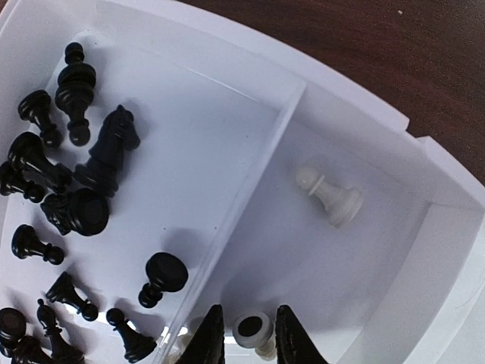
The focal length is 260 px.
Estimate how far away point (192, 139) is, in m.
0.09
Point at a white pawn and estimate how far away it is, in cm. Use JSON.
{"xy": [342, 202], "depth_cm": 8.5}
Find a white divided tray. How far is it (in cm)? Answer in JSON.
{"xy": [233, 109], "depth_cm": 9.0}
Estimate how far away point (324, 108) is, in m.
0.07
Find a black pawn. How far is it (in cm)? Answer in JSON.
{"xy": [167, 273], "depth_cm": 8.2}
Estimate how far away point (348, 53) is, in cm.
9.4
